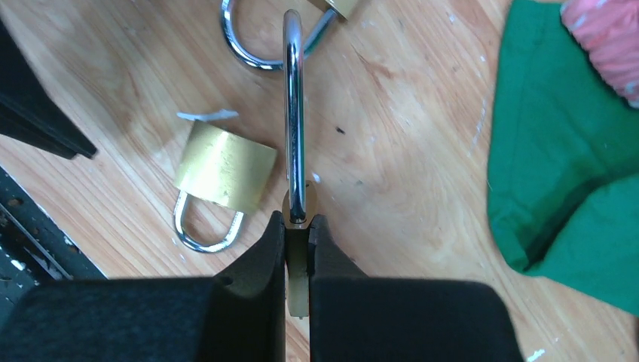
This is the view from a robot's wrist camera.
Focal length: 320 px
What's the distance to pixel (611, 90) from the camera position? 189mm
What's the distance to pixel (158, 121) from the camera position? 182mm
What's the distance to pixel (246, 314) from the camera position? 47mm
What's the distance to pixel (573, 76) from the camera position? 187mm
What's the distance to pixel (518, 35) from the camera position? 182mm
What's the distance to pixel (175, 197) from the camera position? 189mm
